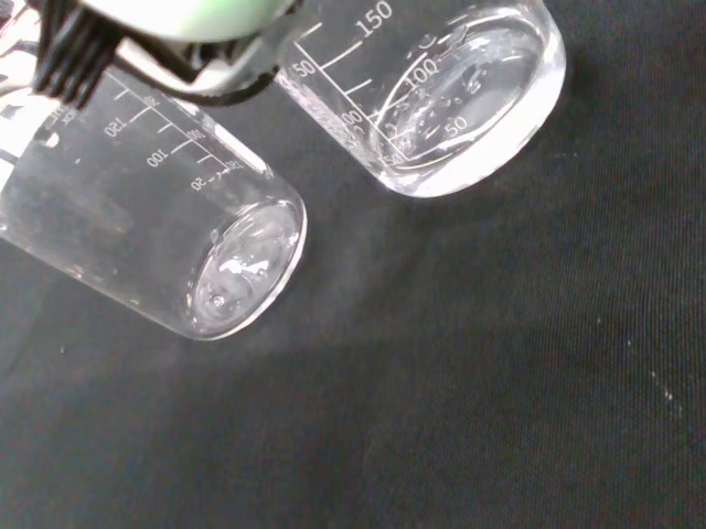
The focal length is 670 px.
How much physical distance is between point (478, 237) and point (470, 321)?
23mm

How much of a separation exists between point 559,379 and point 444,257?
49mm

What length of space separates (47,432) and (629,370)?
0.219 meters

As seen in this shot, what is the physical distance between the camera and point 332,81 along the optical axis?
0.503 feet

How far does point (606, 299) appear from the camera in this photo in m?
0.133

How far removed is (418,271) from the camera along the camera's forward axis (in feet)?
0.563

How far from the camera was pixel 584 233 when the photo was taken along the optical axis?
0.473 ft

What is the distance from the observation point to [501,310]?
14.8 cm

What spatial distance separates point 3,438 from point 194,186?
155 mm

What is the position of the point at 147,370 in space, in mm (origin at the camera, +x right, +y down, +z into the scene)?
(-72, 36, 234)

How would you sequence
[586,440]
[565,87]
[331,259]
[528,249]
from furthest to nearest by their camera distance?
[331,259]
[565,87]
[528,249]
[586,440]

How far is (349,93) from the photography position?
0.156 metres

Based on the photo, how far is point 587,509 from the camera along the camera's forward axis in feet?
0.374

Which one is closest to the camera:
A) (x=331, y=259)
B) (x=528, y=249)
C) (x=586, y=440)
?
(x=586, y=440)

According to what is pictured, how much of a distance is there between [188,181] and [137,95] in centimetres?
3.1

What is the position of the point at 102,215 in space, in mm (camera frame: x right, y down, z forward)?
(-70, -14, 188)

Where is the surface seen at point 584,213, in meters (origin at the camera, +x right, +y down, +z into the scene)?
(0.049, -0.011, 0.147)

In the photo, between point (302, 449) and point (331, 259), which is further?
point (331, 259)

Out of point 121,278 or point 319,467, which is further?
point 121,278

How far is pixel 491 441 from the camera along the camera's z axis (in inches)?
5.21

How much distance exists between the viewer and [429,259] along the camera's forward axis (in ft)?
0.562

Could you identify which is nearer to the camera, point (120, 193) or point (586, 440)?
point (586, 440)

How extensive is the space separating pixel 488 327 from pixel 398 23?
68mm
